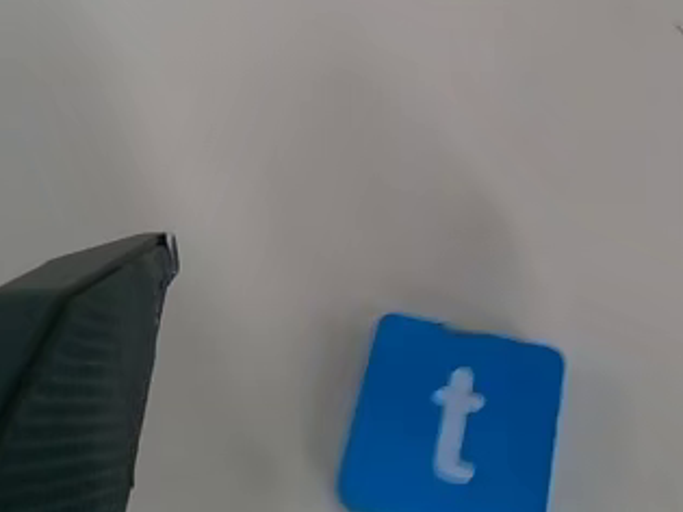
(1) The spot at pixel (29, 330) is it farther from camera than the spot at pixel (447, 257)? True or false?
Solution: false
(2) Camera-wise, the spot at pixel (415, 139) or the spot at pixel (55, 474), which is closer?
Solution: the spot at pixel (55, 474)
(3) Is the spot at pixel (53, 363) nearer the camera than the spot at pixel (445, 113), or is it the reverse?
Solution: the spot at pixel (53, 363)
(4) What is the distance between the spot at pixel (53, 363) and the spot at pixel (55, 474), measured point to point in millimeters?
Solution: ~9 millimeters
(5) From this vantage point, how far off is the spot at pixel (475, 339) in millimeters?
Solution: ~141 millimeters
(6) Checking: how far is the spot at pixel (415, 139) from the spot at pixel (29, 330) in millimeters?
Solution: ~115 millimeters
